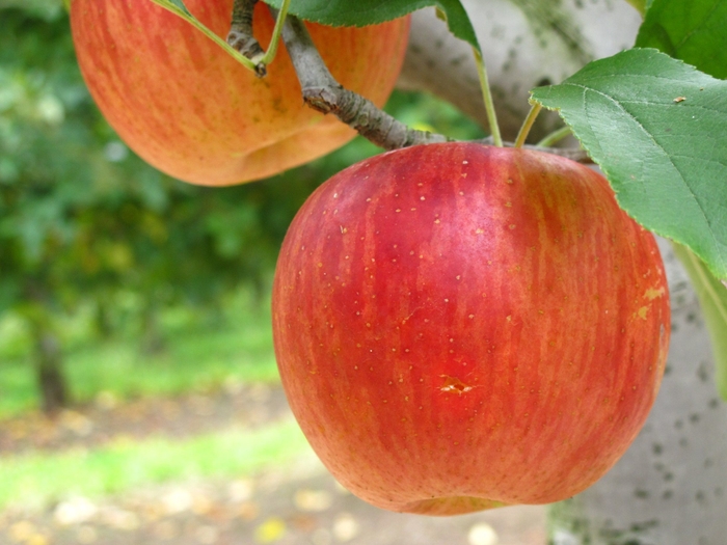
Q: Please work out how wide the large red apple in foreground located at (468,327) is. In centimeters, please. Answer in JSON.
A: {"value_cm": 7.7}
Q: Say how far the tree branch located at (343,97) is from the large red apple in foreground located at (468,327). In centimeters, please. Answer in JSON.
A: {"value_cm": 5.6}
